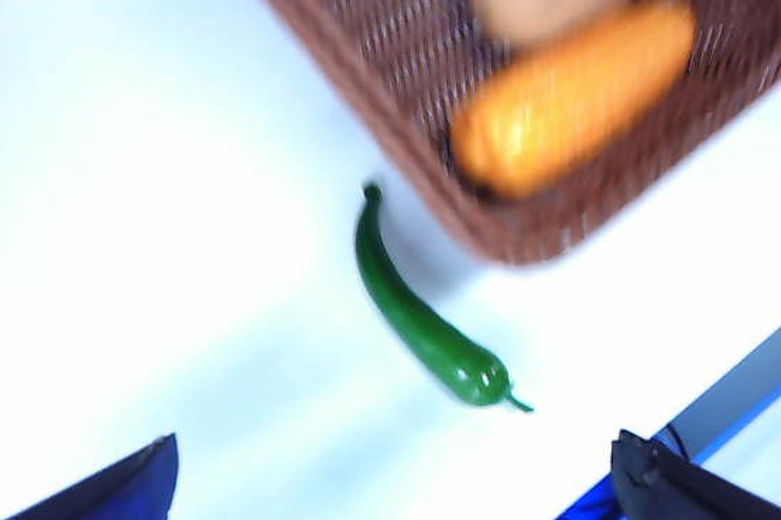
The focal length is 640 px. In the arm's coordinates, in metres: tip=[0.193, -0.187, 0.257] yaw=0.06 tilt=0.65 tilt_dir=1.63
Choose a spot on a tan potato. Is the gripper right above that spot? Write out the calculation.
Tan potato: pixel (523, 16)
Where the gripper would land: (401, 494)
Error right in the image ≈ 0.065 m
Error up in the image ≈ 0.228 m
Image right, in the arm's axes = (cos(yaw), sin(yaw)) = (cos(0.06), sin(0.06)) = (0.998, 0.060)
Image up, in the arm's axes = (-sin(yaw), cos(yaw)) = (-0.060, 0.998)
Move = error right × image right + error up × image up = 0.065 × (0.998, 0.060) + 0.228 × (-0.060, 0.998) = (0.051, 0.231) m
Goal = tip + move = (0.193, -0.187) + (0.051, 0.231) = (0.244, 0.044) m
Distance to move = √(0.051² + 0.231²) = 0.237 m
Lined up (within 0.02 m)? 0.237 ≥ 0.02, so no
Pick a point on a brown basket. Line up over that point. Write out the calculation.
Brown basket: pixel (401, 47)
Where the gripper would land: (401, 494)
Error right in the image ≈ 0.004 m
Error up in the image ≈ 0.244 m
Image right, in the arm's axes = (cos(yaw), sin(yaw)) = (cos(0.06), sin(0.06)) = (0.998, 0.060)
Image up, in the arm's axes = (-sin(yaw), cos(yaw)) = (-0.060, 0.998)
Move = error right × image right + error up × image up = 0.004 × (0.998, 0.060) + 0.244 × (-0.060, 0.998) = (-0.011, 0.244) m
Goal = tip + move = (0.193, -0.187) + (-0.011, 0.244) = (0.182, 0.057) m
Distance to move = √((-0.011)² + 0.244²) = 0.244 m
Already lined up (within 0.02 m)? 0.244 ≥ 0.02, so no
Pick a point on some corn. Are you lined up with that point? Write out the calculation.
Corn: pixel (548, 112)
Where the gripper would land: (401, 494)
Error right in the image ≈ 0.069 m
Error up in the image ≈ 0.162 m
Image right, in the arm's axes = (cos(yaw), sin(yaw)) = (cos(0.06), sin(0.06)) = (0.998, 0.060)
Image up, in the arm's axes = (-sin(yaw), cos(yaw)) = (-0.060, 0.998)
Move = error right × image right + error up × image up = 0.069 × (0.998, 0.060) + 0.162 × (-0.060, 0.998) = (0.059, 0.166) m
Goal = tip + move = (0.193, -0.187) + (0.059, 0.166) = (0.252, -0.021) m
Distance to move = √(0.059² + 0.166²) = 0.176 m
Lined up (within 0.02 m)? 0.176 ≥ 0.02, so no
